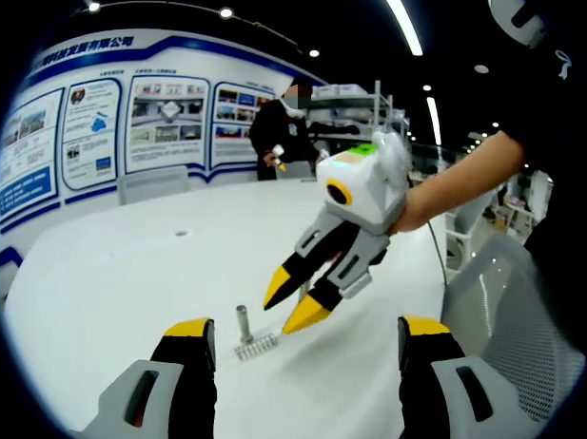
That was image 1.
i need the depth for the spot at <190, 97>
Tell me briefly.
Roughly 68.5 in from the viewpoint.
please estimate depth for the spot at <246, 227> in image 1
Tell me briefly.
Somewhere near 22.6 in.
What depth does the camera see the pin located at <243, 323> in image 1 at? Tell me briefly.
Depth: 7.8 in.
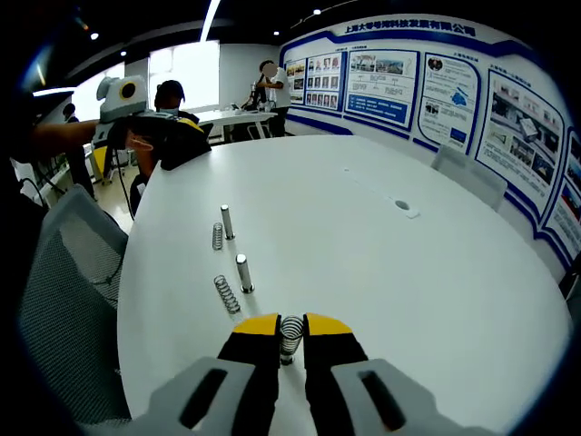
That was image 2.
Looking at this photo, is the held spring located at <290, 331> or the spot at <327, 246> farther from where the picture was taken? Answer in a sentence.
My answer is the spot at <327, 246>.
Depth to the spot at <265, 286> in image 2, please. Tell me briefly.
9.1 in from the camera.
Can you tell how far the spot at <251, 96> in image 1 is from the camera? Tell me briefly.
About 91.7 in.
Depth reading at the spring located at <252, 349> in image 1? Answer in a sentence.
It's about 8.0 in away.
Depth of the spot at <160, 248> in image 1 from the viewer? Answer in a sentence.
It's 16.2 in away.
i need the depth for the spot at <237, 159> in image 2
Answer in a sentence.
Its depth is about 23.7 in.
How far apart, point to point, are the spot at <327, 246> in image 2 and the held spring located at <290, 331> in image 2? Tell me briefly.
Looks like 7.9 in.
